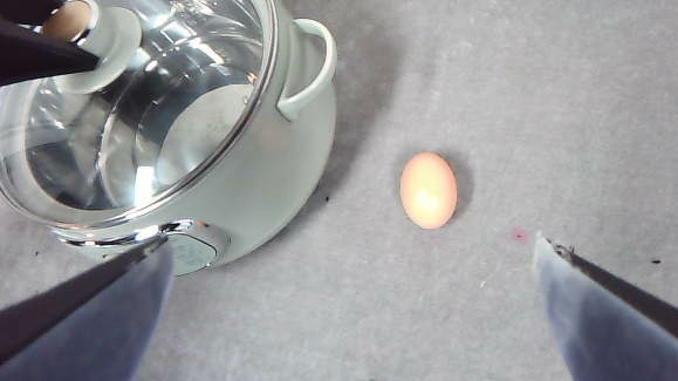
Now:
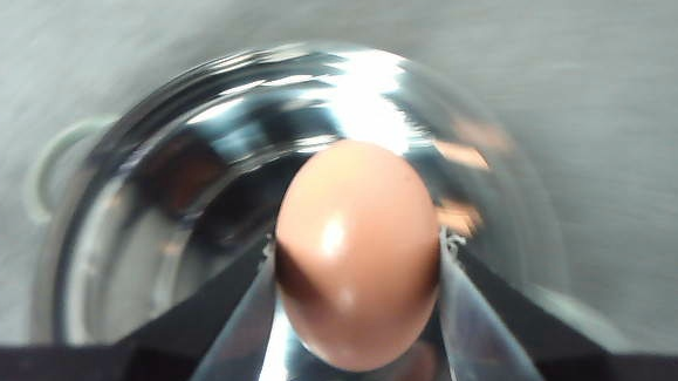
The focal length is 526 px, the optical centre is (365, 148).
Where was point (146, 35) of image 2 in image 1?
hidden
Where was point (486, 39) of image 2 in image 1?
out of view
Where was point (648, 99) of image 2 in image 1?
out of view
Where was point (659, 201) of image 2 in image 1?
out of view
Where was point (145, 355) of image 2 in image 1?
on the gripper
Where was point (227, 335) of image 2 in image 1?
on the gripper
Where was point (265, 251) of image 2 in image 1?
on the gripper
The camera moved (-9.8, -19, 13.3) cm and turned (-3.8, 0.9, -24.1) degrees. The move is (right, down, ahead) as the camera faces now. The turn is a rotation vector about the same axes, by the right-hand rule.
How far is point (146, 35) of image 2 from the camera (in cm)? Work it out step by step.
Match in image 1: hidden, so can't triangulate
Estimated depth ≈ 47.7 cm
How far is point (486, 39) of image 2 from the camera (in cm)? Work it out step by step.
Match in image 1: out of view, so can't triangulate
Estimated depth ≈ 44.1 cm
